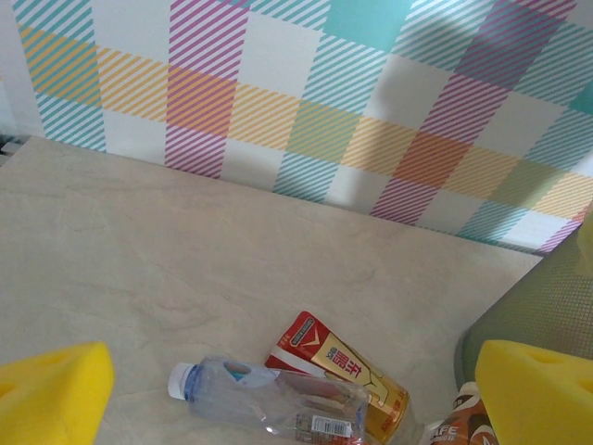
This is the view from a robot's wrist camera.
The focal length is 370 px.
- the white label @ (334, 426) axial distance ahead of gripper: 12.0 centimeters
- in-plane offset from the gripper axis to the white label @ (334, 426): right 3.4 centimeters, down 19.9 centimeters
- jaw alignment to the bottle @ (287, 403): left 0.3 centimeters, down 20.2 centimeters
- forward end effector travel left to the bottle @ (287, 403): 14.3 centimeters
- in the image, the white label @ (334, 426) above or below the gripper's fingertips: below
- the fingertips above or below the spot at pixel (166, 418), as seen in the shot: above
